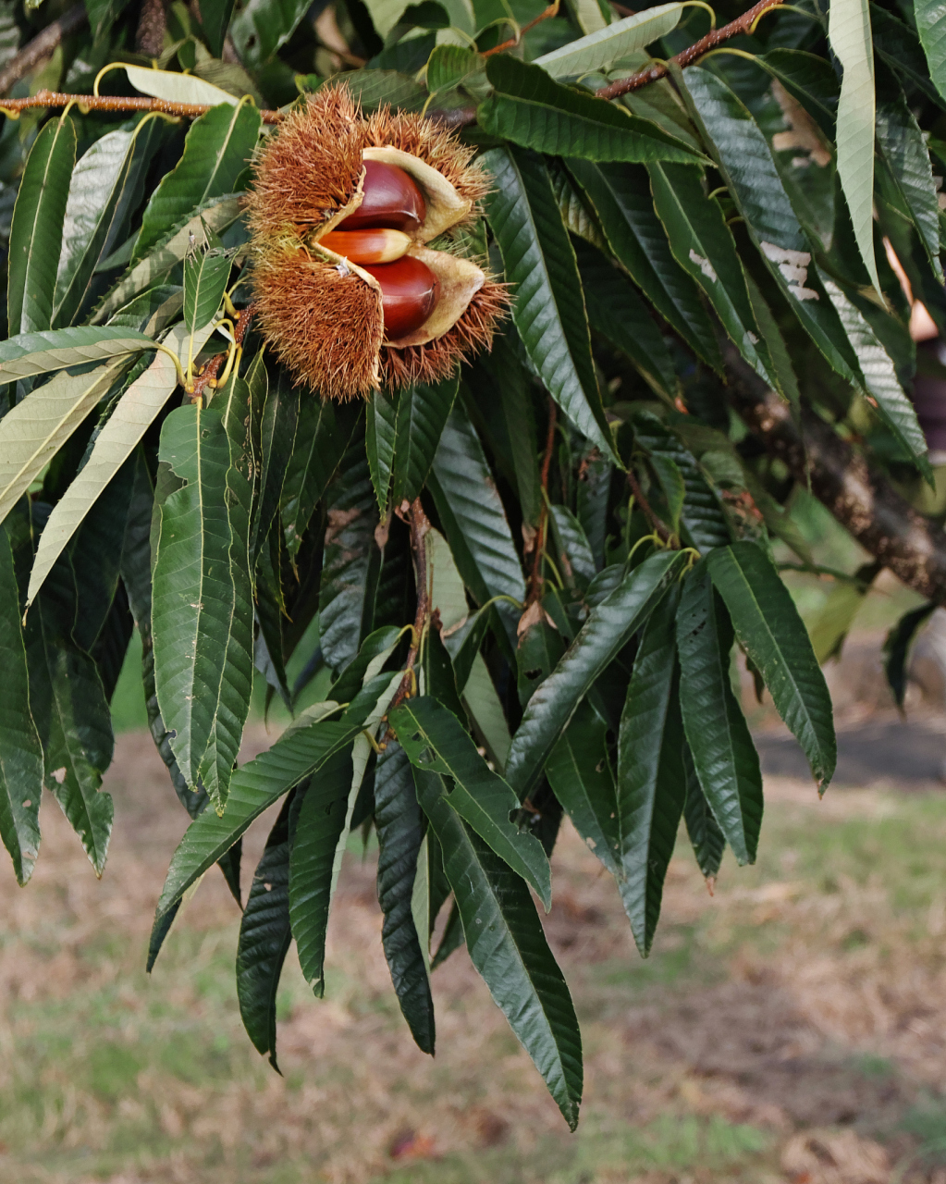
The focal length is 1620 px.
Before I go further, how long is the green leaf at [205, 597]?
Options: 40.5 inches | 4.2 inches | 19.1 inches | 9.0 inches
4.2 inches
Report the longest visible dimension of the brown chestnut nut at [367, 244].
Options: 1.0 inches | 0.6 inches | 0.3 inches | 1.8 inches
1.0 inches
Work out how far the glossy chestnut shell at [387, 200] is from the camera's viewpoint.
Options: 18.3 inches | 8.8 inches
18.3 inches
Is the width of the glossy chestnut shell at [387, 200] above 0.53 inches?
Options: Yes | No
Yes
